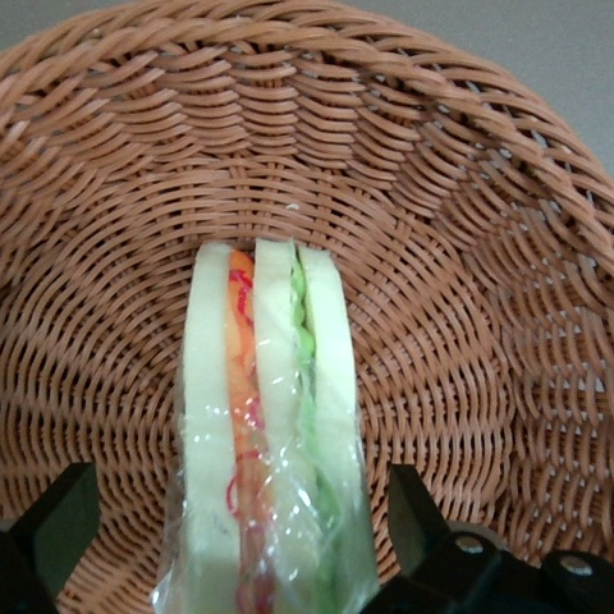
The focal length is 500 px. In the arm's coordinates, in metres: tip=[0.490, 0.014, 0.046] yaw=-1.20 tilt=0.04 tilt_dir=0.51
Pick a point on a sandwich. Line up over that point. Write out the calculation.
Sandwich: at (269, 422)
Going straight down, the gripper lands at: (246, 472)
Error right in the image ≈ 0.008 m
Error up in the image ≈ 0.027 m
Image right, in the arm's axes = (cos(yaw), sin(yaw)) = (cos(-1.20), sin(-1.20)) = (0.362, -0.932)
Image up, in the arm's axes = (-sin(yaw), cos(yaw)) = (0.932, 0.362)
Move = error right × image right + error up × image up = 0.008 × (0.362, -0.932) + 0.027 × (0.932, 0.362) = (0.028, 0.002) m
Goal = tip + move = (0.490, 0.014) + (0.028, 0.002) = (0.518, 0.016) m
Length of the move = √(0.028² + 0.002²) = 0.028 m
Lined up before moving (within 0.02 m)? 0.028 ≥ 0.02, so no
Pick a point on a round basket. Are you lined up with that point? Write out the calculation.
Round basket: at (37, 256)
Going straight down, the gripper lands at: (246, 472)
Error right in the image ≈ -0.083 m
Error up in the image ≈ 0.071 m
Image right, in the arm's axes = (cos(yaw), sin(yaw)) = (cos(-1.20), sin(-1.20)) = (0.362, -0.932)
Image up, in the arm's axes = (-sin(yaw), cos(yaw)) = (0.932, 0.362)
Move = error right × image right + error up × image up = -0.083 × (0.362, -0.932) + 0.071 × (0.932, 0.362) = (0.036, 0.103) m
Goal = tip + move = (0.490, 0.014) + (0.036, 0.103) = (0.526, 0.117) m
Length of the move = √(0.036² + 0.103²) = 0.109 m
Lined up (within 0.02 m)? 0.109 ≥ 0.02, so no
